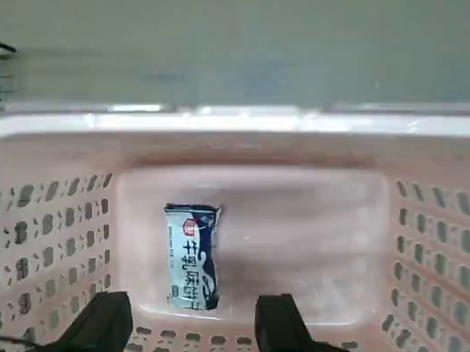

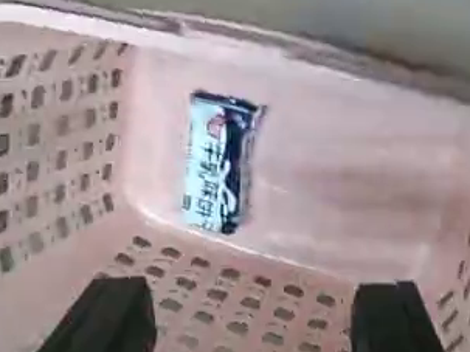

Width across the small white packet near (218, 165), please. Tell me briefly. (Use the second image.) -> To grasp the small white packet near (218, 165), the gripper must open about 4.0 cm.
